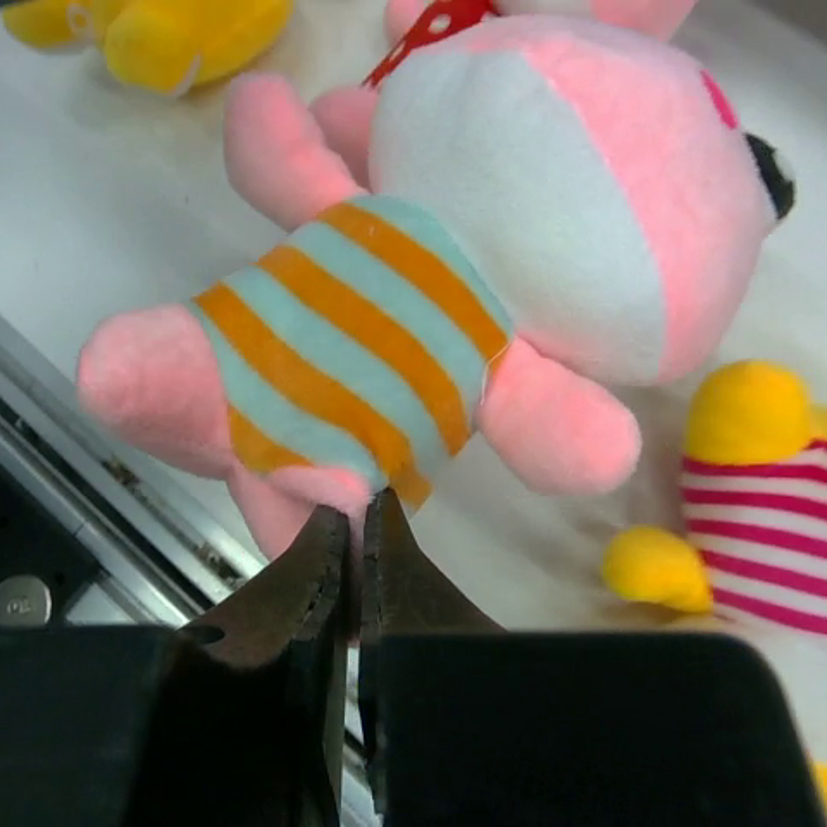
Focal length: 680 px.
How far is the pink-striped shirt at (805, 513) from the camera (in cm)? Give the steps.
Real span ≈ 6.3 cm
Opposite edges: (785, 625), (818, 442)
Span in pixels = √((818 - 785)² + (625 - 442)²) = 186 px
Depth = focal length · real span / span in pixels = 680 · 6.3 / 186 = 23.0 cm
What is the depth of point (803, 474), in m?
0.23
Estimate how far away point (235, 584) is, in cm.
30.9
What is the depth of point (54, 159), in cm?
35.1
